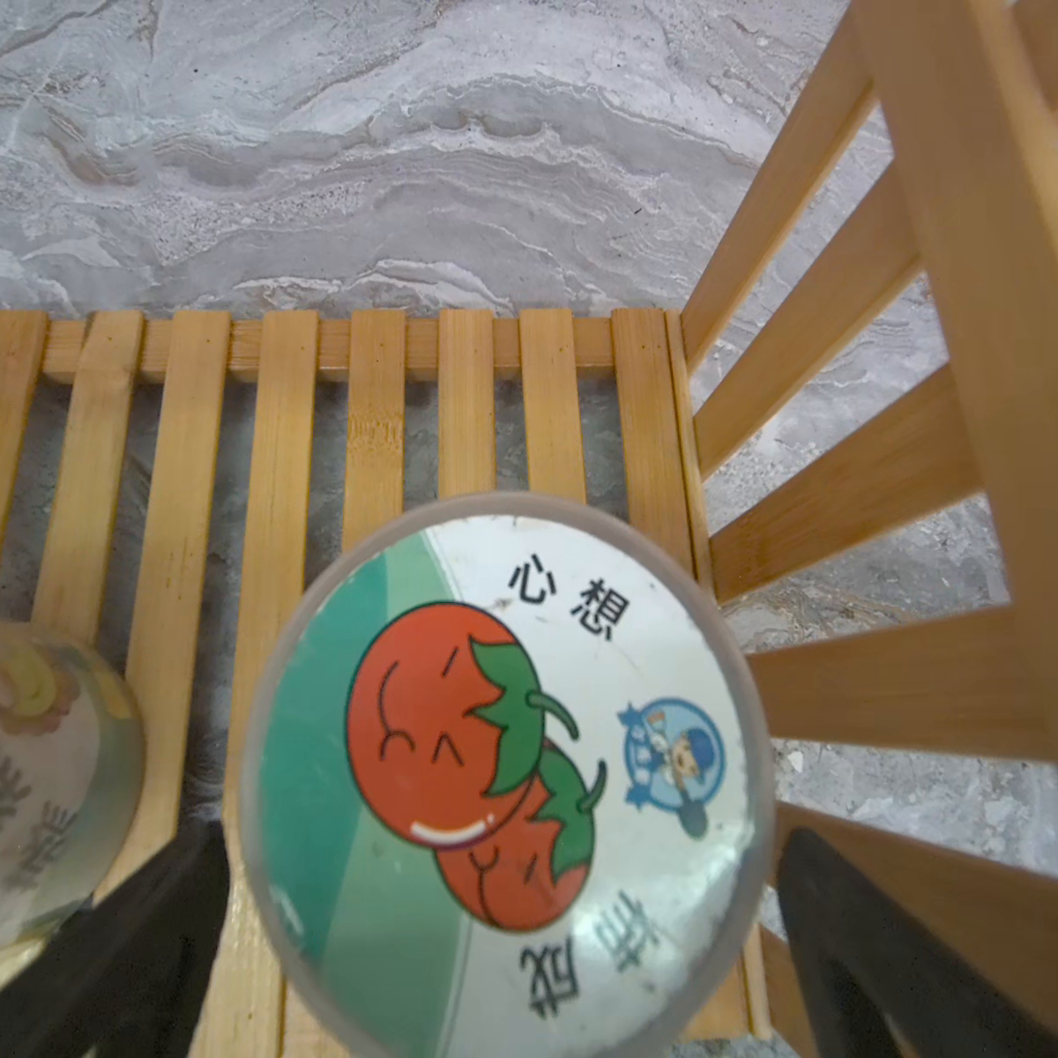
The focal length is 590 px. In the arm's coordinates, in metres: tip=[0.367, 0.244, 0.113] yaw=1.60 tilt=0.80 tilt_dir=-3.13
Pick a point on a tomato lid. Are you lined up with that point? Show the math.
Tomato lid: pixel (509, 777)
Where the gripper would land if it went straight down: (504, 858)
Offset right in the picture: about 0.000 m
Offset up in the picture: about 0.011 m
Picture right, in the arm's axes = (cos(yaw), sin(yaw)) = (cos(1.60), sin(1.60)) = (-0.029, 1.000)
Picture up, in the arm's axes = (-sin(yaw), cos(yaw)) = (-1.000, -0.029)
Move = offset right * picture right + offset up * picture up = 0.000 * (-0.029, 1.000) + 0.011 * (-1.000, -0.029) = (-0.011, 0.000) m
Goal = tip + move = (0.367, 0.244) + (-0.011, 0.000) = (0.356, 0.244) m
Length of the move = sqrt((-0.011)^2 + 0.000^2) = 0.011 m
Lined up (within 0.02 m)? 0.011 < 0.02, so yes
